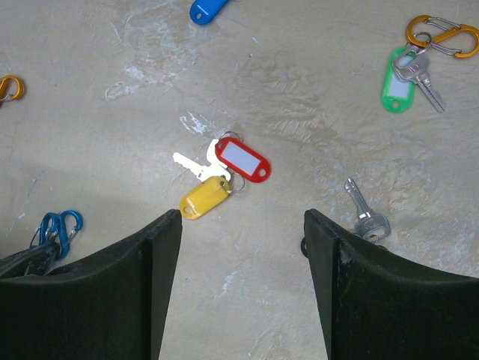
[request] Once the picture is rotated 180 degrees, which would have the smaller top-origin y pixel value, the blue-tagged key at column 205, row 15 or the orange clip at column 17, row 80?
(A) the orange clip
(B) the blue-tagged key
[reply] A
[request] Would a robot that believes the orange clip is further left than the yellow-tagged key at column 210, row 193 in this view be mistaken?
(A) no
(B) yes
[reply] A
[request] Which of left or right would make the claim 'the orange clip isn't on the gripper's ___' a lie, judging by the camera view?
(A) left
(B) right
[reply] A
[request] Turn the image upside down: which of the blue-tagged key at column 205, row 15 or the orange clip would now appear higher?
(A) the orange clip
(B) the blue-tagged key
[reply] A
